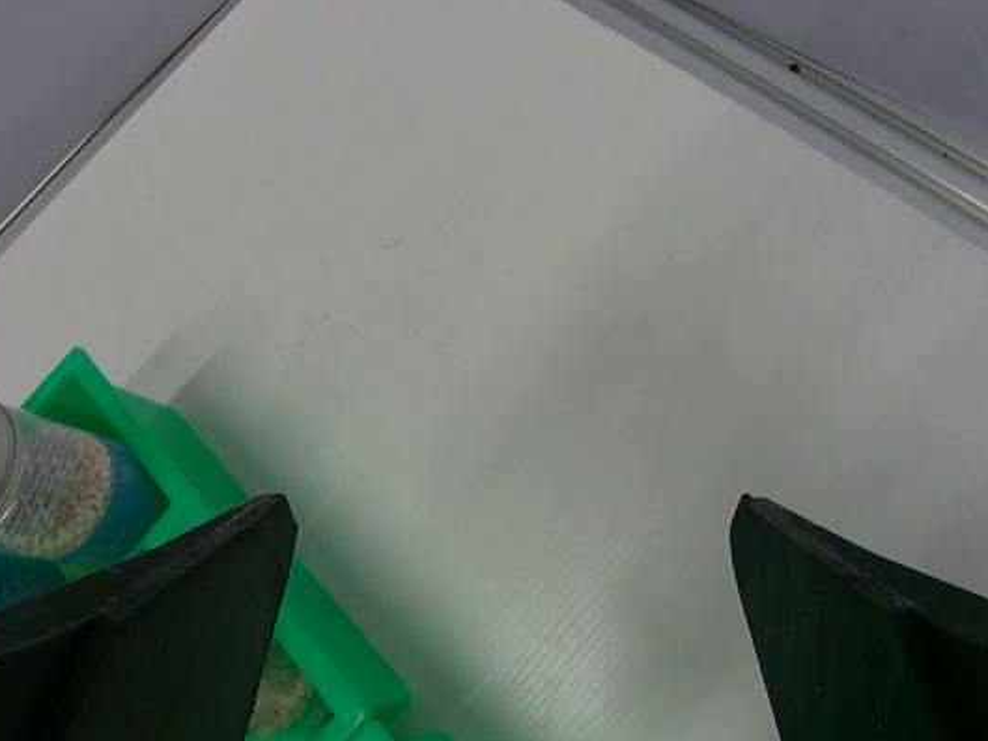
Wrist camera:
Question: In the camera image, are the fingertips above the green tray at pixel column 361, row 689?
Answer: Yes.

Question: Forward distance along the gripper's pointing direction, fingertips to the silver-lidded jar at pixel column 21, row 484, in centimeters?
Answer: 7.8 cm.

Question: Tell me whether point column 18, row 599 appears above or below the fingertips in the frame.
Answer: Below.

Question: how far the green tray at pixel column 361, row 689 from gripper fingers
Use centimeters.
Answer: 17.8 cm.

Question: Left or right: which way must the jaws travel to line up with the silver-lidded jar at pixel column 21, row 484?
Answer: Left.

